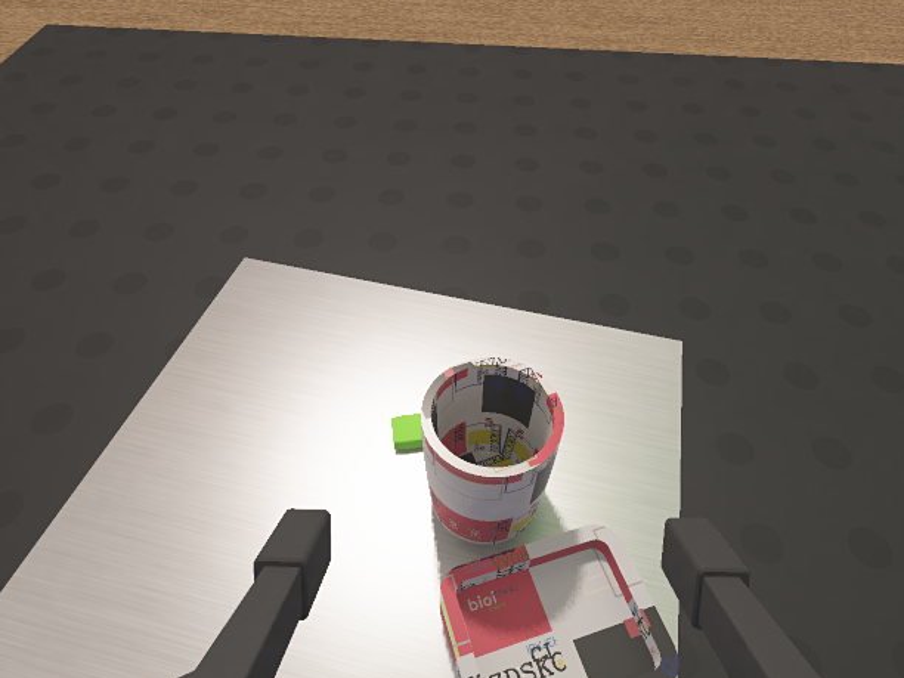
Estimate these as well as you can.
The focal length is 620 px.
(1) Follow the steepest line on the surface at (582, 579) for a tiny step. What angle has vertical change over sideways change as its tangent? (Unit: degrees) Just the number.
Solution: 0
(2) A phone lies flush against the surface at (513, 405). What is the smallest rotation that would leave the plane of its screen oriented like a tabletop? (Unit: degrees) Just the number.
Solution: 89
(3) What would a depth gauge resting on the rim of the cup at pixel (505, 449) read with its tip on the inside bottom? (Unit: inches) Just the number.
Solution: 2.9
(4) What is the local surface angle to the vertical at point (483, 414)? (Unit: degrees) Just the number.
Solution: 2
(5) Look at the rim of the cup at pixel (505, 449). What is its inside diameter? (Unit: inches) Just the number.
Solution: 2.1
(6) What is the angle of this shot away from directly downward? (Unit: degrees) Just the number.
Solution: 41
